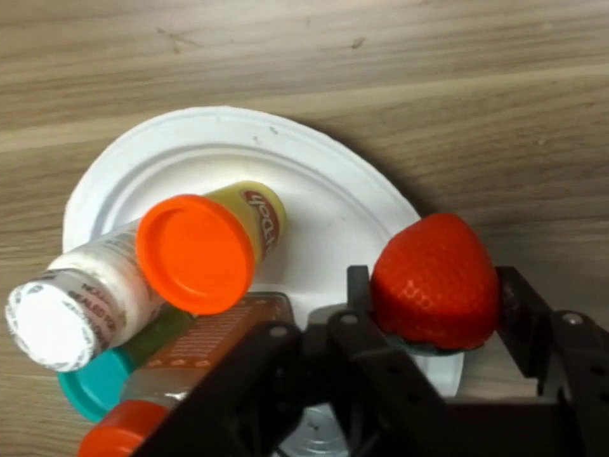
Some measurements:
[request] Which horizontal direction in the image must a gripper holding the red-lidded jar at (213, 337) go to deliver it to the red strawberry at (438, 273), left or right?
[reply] right
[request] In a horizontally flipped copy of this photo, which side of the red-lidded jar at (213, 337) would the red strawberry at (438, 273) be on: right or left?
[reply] left
